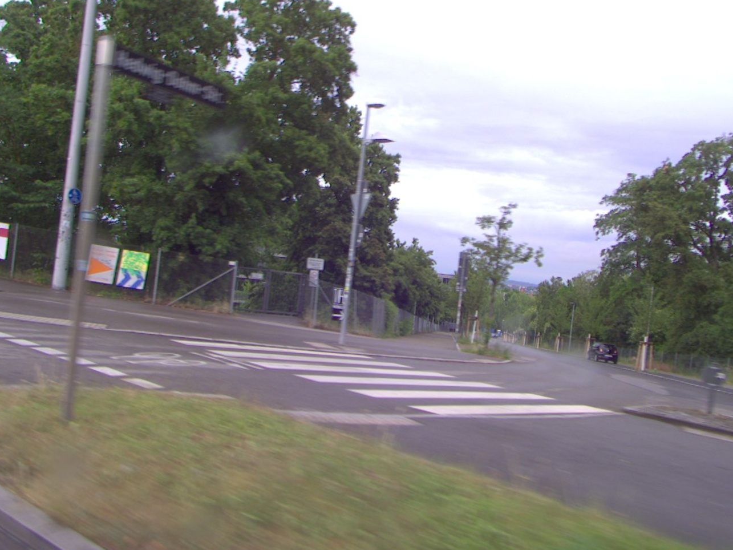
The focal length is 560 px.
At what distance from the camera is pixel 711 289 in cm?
3804

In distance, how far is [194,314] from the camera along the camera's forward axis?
15.8 metres

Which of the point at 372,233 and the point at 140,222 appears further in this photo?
the point at 372,233

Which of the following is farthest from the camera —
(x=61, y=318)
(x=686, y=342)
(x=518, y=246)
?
(x=686, y=342)

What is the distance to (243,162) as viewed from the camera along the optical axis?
16.0m

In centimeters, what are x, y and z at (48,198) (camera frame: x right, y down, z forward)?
(-935, -217, 1701)

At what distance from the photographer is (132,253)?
53.7 feet

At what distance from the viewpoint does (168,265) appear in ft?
55.4

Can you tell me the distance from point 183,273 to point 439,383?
10.2 meters

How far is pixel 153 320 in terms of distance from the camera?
42.8 ft

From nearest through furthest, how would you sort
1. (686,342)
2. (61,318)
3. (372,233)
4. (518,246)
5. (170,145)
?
(61,318), (170,145), (518,246), (372,233), (686,342)

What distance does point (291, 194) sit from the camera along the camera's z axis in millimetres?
20337

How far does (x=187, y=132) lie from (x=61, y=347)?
8631mm

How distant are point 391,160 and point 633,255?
31.1 metres

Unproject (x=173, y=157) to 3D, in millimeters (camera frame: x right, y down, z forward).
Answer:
(-5366, -3150, 15931)

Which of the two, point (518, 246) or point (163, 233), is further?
point (518, 246)

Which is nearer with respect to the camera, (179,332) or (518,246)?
(179,332)

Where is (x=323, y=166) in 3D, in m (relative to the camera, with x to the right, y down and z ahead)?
(-1.41, -3.43, 18.54)

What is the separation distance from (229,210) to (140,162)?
297 centimetres

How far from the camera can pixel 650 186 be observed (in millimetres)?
40806

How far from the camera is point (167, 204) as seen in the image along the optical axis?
1666 cm

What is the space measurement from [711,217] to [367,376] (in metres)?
37.8

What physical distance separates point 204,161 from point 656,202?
113 feet
